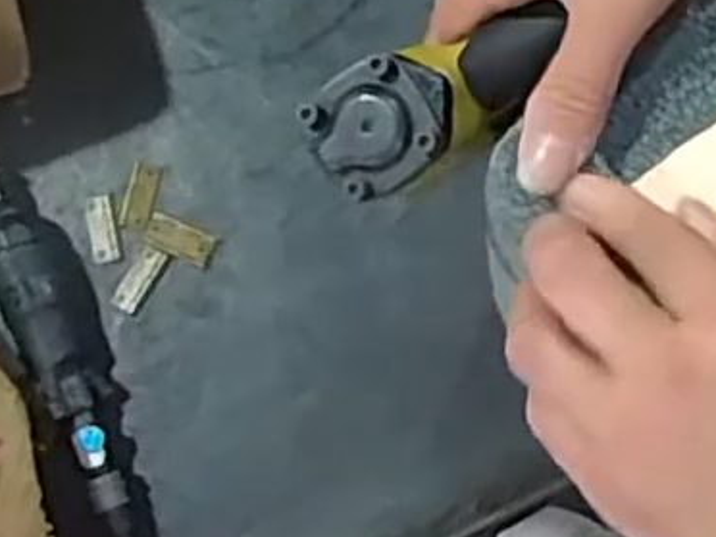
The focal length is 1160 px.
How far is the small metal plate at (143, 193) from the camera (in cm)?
87.5
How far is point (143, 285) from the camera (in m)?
0.867
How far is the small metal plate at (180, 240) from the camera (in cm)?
87.5
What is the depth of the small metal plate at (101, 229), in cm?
87.9
